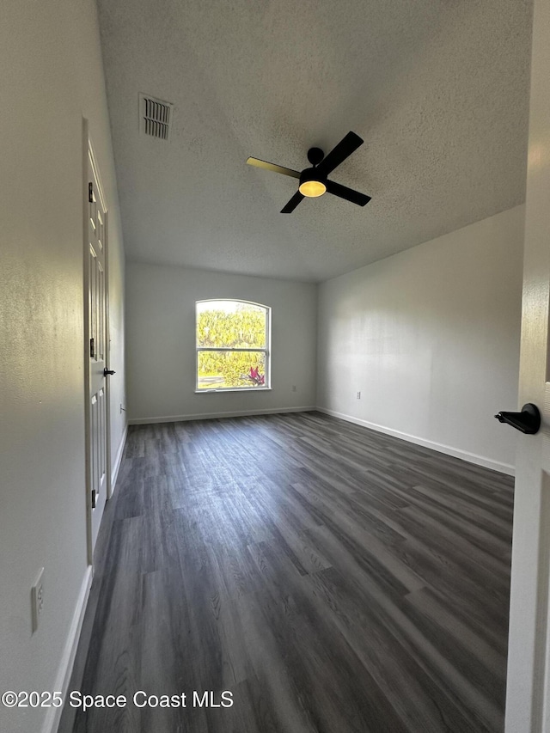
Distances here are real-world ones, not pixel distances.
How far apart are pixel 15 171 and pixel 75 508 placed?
118 centimetres

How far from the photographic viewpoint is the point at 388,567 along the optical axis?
5.03ft

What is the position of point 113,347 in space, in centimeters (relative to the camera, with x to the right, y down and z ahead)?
(-152, -18, 265)

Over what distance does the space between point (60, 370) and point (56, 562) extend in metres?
0.62

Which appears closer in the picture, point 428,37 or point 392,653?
point 392,653

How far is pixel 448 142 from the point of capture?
2271 millimetres

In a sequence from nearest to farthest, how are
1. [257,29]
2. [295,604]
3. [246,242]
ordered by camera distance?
[295,604]
[257,29]
[246,242]

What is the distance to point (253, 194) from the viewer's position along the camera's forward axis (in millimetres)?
3154

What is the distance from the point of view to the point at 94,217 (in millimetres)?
1698

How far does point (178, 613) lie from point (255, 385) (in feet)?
14.5

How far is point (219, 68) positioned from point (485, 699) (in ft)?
11.2

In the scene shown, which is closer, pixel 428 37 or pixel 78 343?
pixel 78 343

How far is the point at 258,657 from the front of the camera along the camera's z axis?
3.49 feet

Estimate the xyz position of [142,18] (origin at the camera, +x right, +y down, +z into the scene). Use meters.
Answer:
(-0.75, -1.97, 1.61)

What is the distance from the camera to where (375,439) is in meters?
3.94

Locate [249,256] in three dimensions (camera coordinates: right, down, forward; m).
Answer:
(-0.41, -1.76, 4.54)

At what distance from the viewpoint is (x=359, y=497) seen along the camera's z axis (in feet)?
7.51

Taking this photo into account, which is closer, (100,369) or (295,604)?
(295,604)

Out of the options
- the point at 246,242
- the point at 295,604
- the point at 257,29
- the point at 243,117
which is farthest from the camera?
the point at 246,242

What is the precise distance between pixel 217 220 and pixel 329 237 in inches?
59.9

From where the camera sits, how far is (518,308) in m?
2.77

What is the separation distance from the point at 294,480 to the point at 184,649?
161 cm

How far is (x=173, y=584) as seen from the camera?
141 cm
